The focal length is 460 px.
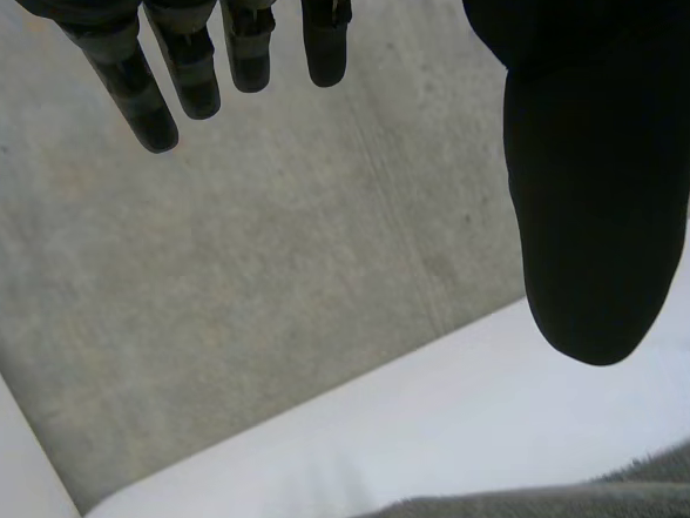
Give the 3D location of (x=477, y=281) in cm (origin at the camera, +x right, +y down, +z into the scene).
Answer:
(20.4, 3.4, 71.3)

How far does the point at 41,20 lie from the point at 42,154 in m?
0.16

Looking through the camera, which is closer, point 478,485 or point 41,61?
point 478,485

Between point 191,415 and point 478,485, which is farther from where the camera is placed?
point 191,415

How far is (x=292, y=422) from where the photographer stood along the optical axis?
0.63 m

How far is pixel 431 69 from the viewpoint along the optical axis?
0.67m

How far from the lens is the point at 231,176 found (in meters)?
0.62

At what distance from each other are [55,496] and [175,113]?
1.688 feet

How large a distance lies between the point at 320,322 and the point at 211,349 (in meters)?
0.16

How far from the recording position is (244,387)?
0.66 metres

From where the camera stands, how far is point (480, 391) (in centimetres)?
53.8

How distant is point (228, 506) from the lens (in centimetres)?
50.5

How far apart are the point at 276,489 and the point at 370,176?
1.379 ft

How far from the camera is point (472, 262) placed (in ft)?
2.32

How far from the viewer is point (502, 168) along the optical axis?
2.319 ft

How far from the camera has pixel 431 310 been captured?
70.2cm

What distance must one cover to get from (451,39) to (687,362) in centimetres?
50.8

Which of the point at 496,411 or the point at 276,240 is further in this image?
the point at 276,240

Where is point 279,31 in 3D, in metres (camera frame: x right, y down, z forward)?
(-0.088, -0.307, 0.618)

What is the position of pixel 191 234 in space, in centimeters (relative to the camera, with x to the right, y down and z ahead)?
(-20.7, -3.3, 62.1)

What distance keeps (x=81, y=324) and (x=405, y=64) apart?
22.50 inches
